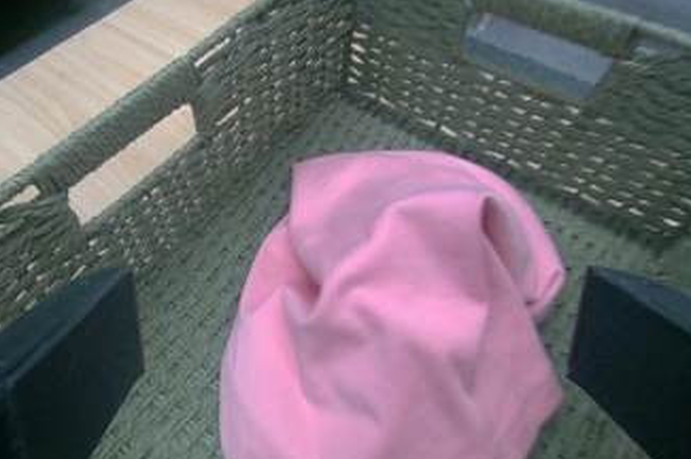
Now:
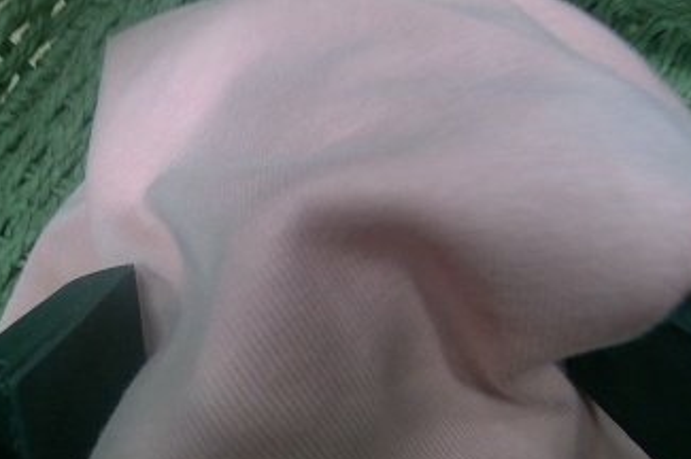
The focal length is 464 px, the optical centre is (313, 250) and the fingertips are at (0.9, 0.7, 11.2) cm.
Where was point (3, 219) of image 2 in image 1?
[234, 235]
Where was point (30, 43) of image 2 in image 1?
[253, 162]
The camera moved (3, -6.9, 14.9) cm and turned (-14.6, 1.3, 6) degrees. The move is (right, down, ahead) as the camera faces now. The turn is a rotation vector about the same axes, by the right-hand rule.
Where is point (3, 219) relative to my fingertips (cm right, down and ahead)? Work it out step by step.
In image 1: (234, 235)
Lens distortion: small
With the camera's turn undone = (234, 235) rotated by (14.6, -1.3, -6) degrees = (212, 122)
Parallax in x = 212 - 3 = 209 px
Pixels from centre = 212 - 313 = -101 px
Depth = (focal length * move right - pixels from centre * move ahead) / parallax = (464 * 3 - (-101) * 14.9) / 209 = (1392 - (-1504.9)) / 209 = 2896.9 / 209 = 13.9 cm
Right of the camera = (x - centre x) * depth / focal length = (3 - 313) * 13.9 / 464 = -9.3 cm
Down from the camera = (y - centre y) * depth / focal length = (219 - 250) * 13.9 / 464 = -0.9 cm
Offset = (right, down, depth) - fingertips = (-9.3, -0.9, 13.9) - (0.9, 0.7, 11.2) = (-10.2, -1.6, 2.7) cm
Would closing now pinch that exact spot? no
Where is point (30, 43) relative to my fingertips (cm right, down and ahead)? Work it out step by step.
In image 1: (253, 162)
Lens distortion: small
With the camera's turn undone = (253, 162) rotated by (14.6, -1.3, -6) degrees = (220, 38)
Parallax in x = 220 - 30 = 190 px
Pixels from centre = 220 - 313 = -93 px
Depth = (focal length * move right - pixels from centre * move ahead) / parallax = (464 * 3 - (-93) * 14.9) / 190 = (1392 - (-1385.7)) / 190 = 2777.7 / 190 = 14.6 cm
Right of the camera = (x - centre x) * depth / focal length = (30 - 313) * 14.6 / 464 = -8.9 cm
Down from the camera = (y - centre y) * depth / focal length = (43 - 250) * 14.6 / 464 = -6.5 cm
Offset = (right, down, depth) - fingertips = (-8.9, -6.5, 14.6) - (0.9, 0.7, 11.2) = (-9.8, -7.2, 3.4) cm
Would closing now pinch that exact spot? no
